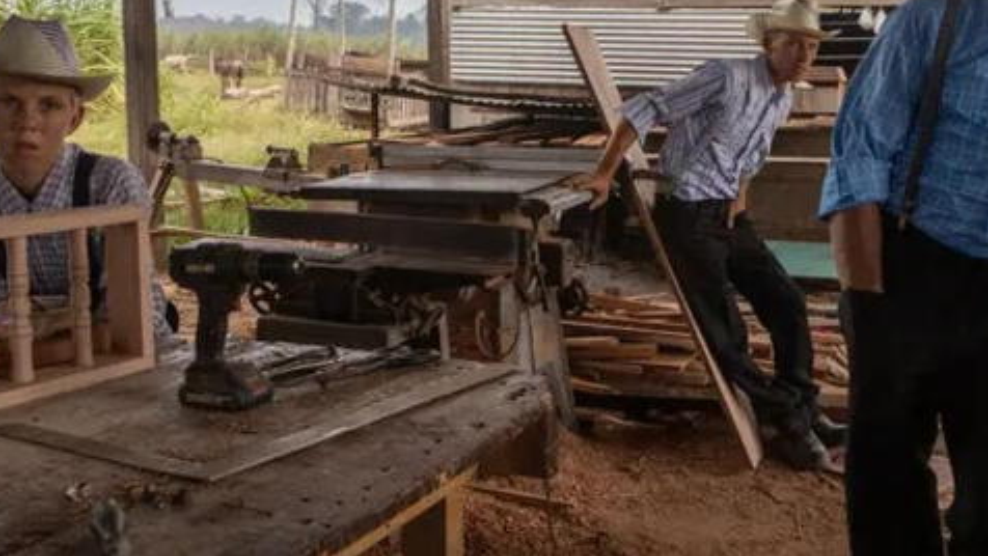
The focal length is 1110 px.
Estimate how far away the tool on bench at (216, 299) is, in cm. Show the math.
Edges: (232, 241), (232, 410)
True size ≈ 36.4 cm
Apparent size = 410 − 241 = 169 px
Depth = focal length × true size ÷ apparent size = 1110 × 36.4 ÷ 169 = 239.1 cm
